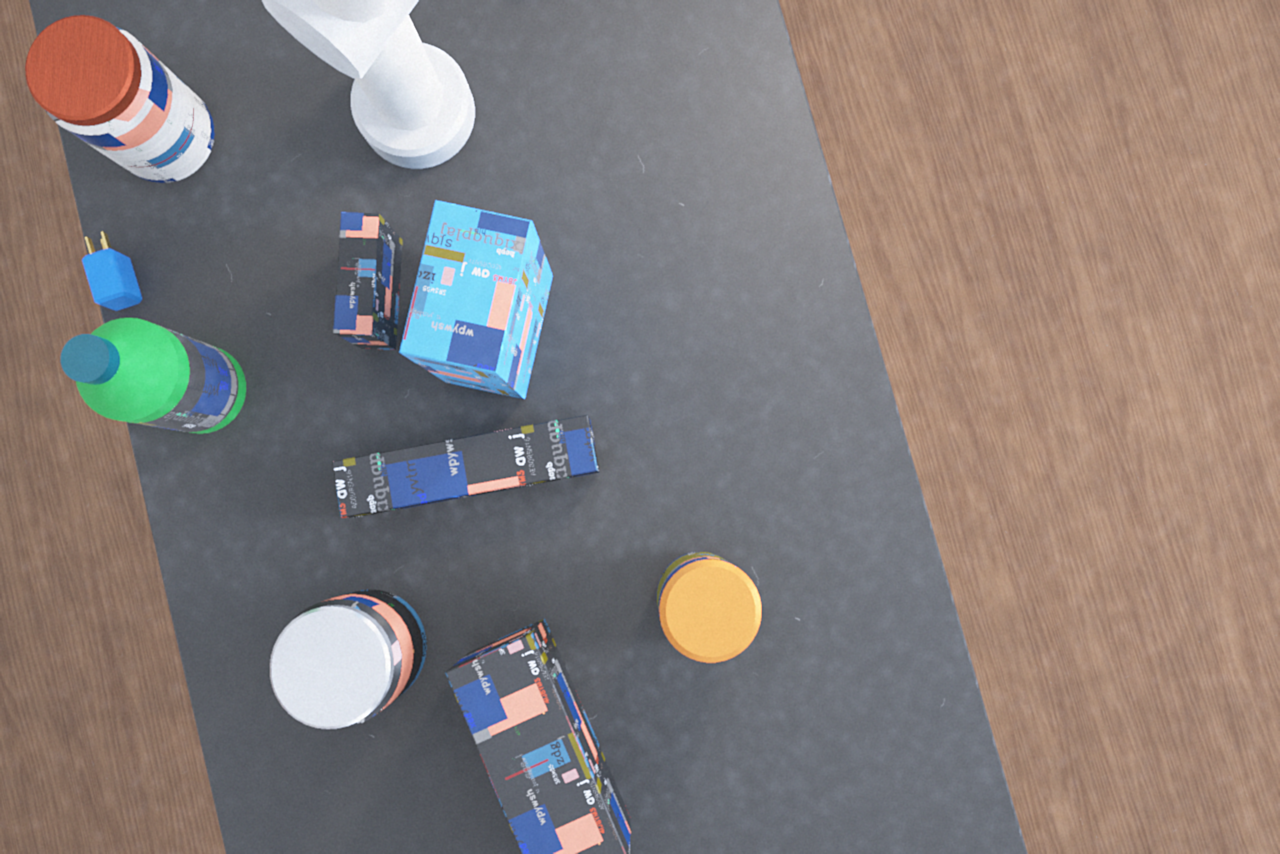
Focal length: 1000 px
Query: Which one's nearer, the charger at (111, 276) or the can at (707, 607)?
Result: The can
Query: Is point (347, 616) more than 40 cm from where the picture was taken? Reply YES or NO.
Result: YES
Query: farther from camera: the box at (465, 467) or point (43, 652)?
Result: Point (43, 652)
